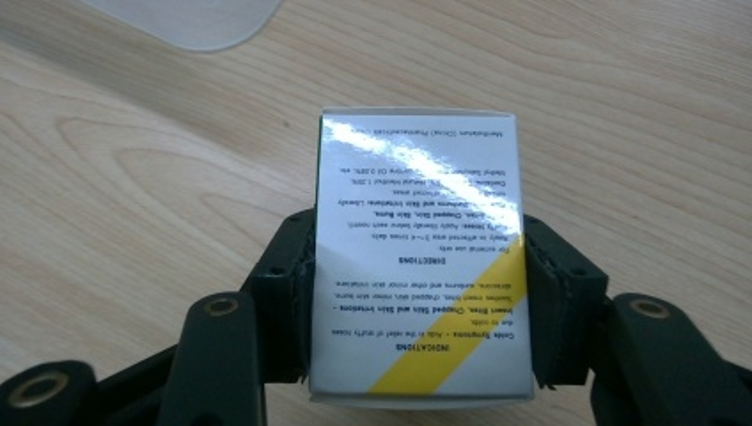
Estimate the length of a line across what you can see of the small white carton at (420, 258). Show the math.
Physical size ~ 4.5 cm
Edges: (316, 258), (524, 258)
Size in pixels = 524 - 316 = 208 px
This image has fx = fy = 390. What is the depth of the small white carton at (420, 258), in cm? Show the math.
Distance = focal length * physical size / size in pixels = 390 * 4.5 / 208 = 8.4 cm
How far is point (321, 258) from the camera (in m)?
0.08
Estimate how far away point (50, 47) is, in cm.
15.9
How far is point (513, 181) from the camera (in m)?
0.09
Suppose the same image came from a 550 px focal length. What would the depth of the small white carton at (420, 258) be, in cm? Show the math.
Distance = focal length * physical size / size in pixels = 550 * 4.5 / 208 = 11.9 cm
